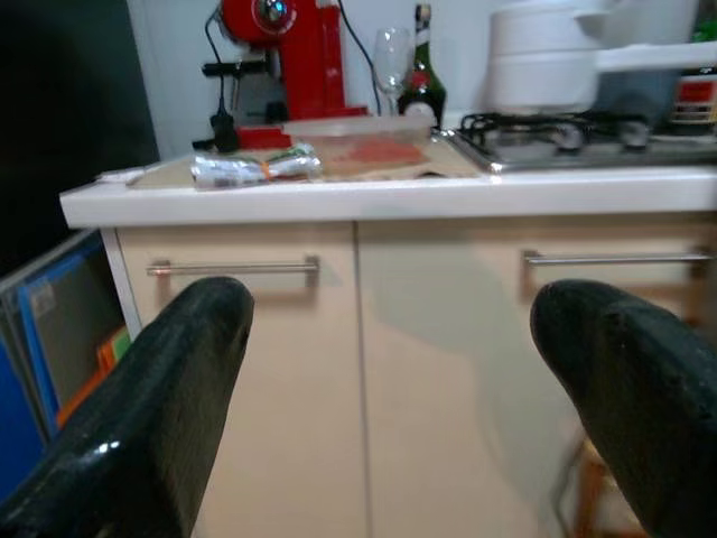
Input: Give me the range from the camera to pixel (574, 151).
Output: 51.0 cm
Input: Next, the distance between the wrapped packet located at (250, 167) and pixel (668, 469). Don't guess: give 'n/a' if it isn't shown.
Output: 45.8 cm
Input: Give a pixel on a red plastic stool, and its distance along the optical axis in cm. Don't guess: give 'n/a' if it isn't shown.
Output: n/a
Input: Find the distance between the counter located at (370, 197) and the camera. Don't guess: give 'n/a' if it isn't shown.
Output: 46.7 cm
